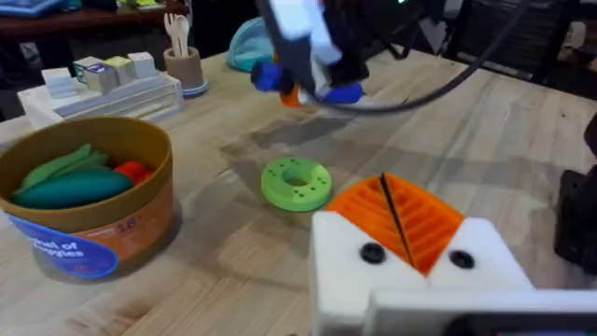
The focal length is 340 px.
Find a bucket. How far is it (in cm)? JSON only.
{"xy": [96, 238], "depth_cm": 26.6}
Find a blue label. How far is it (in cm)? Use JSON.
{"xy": [79, 257], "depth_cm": 27.6}
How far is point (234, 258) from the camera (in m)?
0.341
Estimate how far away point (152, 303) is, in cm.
29.5
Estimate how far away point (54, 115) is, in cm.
42.5
